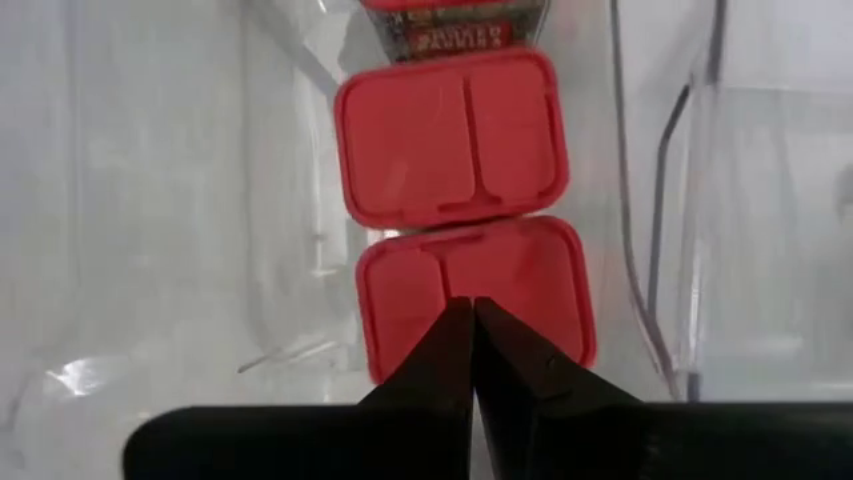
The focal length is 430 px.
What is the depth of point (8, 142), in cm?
23.9
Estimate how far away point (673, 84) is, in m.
0.205
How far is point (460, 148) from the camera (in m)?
0.121
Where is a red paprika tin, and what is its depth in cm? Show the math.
Location: (455, 158)
Edge pixels: (338, 156), (561, 125)
Size in the image = √((561 − 338)² + (156 − 125)²) = 225 px
Real size ≈ 6.5 cm
Depth = focal length × real size ÷ size in the image = 430 × 6.5 ÷ 225 = 12.4 cm
